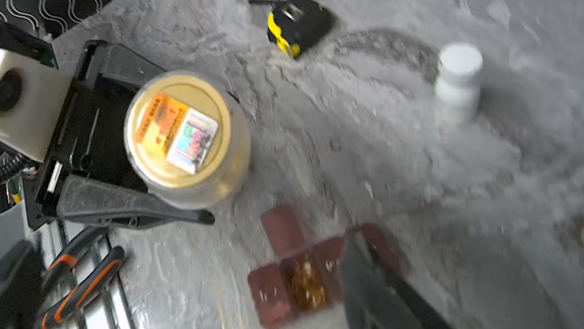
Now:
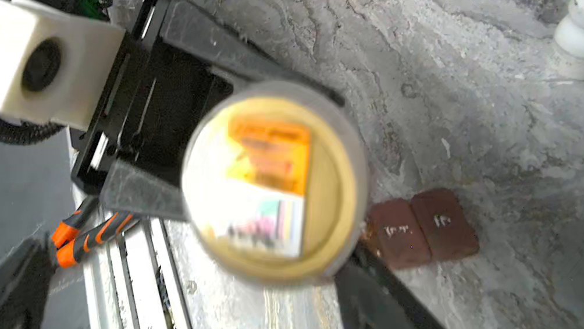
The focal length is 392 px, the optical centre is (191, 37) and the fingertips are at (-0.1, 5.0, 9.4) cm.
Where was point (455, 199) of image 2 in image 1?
[379, 232]
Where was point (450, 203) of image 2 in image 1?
[376, 237]
